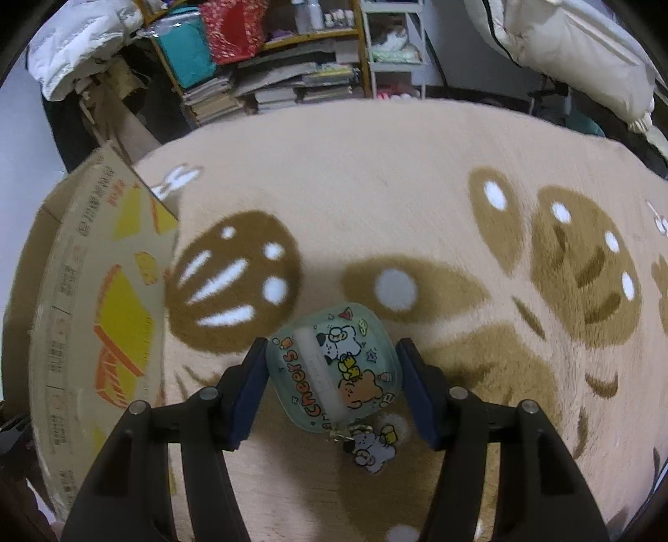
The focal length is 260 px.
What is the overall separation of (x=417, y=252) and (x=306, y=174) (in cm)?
11.8

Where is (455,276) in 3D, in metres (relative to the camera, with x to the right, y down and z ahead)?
(0.079, 0.000, 0.155)

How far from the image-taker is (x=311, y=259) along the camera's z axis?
0.567 feet

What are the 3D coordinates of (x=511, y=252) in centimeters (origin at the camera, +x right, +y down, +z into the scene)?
(12.8, -1.8, 15.4)

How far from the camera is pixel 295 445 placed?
124mm

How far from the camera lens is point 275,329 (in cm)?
15.5

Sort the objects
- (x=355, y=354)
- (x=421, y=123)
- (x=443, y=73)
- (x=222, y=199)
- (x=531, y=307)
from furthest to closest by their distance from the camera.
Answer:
(x=443, y=73) > (x=421, y=123) > (x=222, y=199) > (x=531, y=307) > (x=355, y=354)

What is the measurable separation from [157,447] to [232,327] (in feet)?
0.360

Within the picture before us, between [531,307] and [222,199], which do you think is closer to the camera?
[531,307]

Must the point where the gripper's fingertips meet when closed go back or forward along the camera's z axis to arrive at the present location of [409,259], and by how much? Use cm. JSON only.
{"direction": "forward", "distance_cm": 3.5}

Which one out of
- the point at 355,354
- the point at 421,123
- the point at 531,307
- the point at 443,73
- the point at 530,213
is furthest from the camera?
the point at 443,73

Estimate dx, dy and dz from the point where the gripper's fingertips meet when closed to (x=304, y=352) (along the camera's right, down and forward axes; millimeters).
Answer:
(-13, -5, -23)

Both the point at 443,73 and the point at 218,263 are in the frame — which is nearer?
the point at 218,263

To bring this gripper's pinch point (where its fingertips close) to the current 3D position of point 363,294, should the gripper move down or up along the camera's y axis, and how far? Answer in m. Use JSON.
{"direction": "up", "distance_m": 0.025}

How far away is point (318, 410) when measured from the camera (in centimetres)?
9.5

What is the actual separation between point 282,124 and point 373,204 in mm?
179

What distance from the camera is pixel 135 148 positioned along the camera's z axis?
699mm

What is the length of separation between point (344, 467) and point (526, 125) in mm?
412

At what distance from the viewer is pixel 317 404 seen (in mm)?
96

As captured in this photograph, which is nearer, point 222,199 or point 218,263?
point 218,263

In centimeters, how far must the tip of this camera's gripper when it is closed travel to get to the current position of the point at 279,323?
4.5

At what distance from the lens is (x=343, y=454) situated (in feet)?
0.390

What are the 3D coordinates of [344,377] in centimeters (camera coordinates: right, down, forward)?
(0.4, 4.1, 10.0)

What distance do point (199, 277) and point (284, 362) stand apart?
0.380 feet

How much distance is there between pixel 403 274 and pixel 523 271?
0.091 meters

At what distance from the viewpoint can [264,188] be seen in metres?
0.211

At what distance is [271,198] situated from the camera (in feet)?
0.668
